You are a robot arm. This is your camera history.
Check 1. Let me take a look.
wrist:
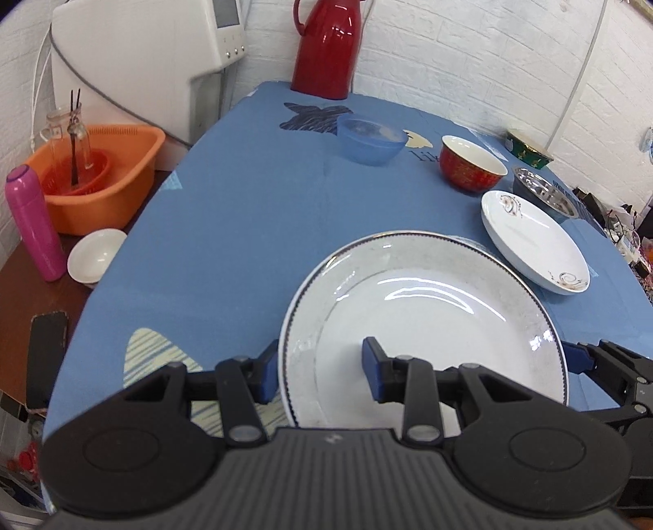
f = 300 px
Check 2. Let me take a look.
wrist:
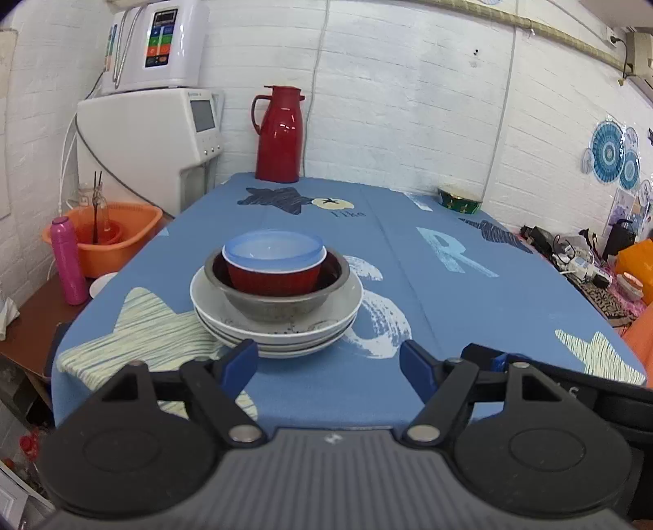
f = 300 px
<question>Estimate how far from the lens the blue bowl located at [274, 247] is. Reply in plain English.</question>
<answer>Measured from the camera, the blue bowl located at [274, 247] is 11.9 inches away.</answer>
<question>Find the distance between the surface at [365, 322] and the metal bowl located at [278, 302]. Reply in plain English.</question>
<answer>distance from the surface at [365, 322] to the metal bowl located at [278, 302] is roughly 5.4 inches</answer>
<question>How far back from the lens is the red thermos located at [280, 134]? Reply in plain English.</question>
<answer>In camera coordinates, the red thermos located at [280, 134] has a depth of 31.6 inches.</answer>
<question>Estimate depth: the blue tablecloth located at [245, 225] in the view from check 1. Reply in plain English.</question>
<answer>The distance between the lens and the blue tablecloth located at [245, 225] in the view from check 1 is 10.0 inches.</answer>
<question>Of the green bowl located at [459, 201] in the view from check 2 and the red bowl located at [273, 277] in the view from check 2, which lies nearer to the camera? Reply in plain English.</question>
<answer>Between the red bowl located at [273, 277] in the view from check 2 and the green bowl located at [459, 201] in the view from check 2, the nearer to the camera turns out to be the red bowl.</answer>
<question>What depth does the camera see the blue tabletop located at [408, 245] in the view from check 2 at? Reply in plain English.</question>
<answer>Seen from the camera, the blue tabletop located at [408, 245] in the view from check 2 lies at a depth of 22.6 inches.</answer>
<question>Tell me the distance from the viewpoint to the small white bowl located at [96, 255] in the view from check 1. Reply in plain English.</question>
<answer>The small white bowl located at [96, 255] in the view from check 1 has a depth from the camera of 14.3 inches.</answer>
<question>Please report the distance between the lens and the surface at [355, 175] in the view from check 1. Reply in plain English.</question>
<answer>The distance from the camera to the surface at [355, 175] in the view from check 1 is 14.1 inches.</answer>
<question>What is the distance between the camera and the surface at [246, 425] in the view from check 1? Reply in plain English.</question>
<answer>Seen from the camera, the surface at [246, 425] in the view from check 1 lies at a depth of 2.4 inches.</answer>
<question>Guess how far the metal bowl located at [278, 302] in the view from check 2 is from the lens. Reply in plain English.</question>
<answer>Seen from the camera, the metal bowl located at [278, 302] in the view from check 2 lies at a depth of 9.6 inches.</answer>
